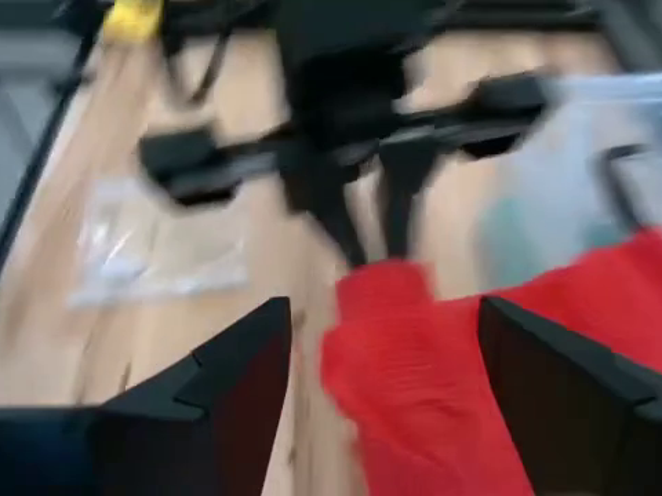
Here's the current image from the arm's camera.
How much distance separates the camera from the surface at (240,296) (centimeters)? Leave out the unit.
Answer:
41.7
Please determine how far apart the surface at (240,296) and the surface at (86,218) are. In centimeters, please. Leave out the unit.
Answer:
19.1
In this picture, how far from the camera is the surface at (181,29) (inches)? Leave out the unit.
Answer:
24.7
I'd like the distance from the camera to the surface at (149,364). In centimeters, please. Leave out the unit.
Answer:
38.4
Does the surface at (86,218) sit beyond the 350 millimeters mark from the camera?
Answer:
yes
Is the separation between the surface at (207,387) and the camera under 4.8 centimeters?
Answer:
no
